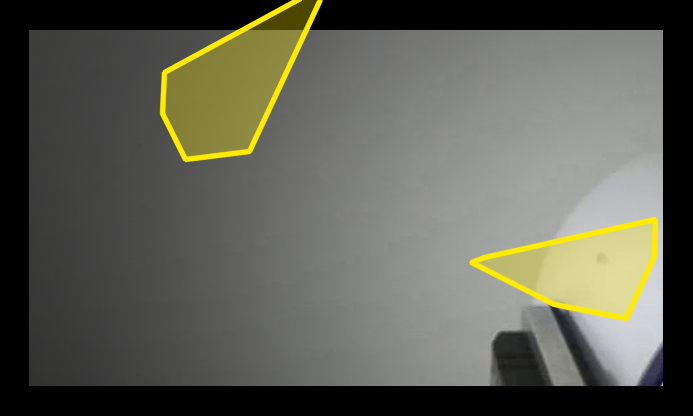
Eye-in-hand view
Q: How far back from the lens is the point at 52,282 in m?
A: 0.237
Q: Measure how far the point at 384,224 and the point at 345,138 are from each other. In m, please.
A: 0.025
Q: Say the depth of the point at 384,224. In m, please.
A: 0.234
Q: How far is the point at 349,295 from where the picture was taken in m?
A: 0.240
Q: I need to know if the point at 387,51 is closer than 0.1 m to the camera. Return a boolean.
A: False
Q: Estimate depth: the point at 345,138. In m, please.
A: 0.226
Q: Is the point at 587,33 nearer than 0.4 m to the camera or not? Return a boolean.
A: True
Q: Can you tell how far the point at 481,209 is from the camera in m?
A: 0.233
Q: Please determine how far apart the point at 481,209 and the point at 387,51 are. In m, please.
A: 0.048
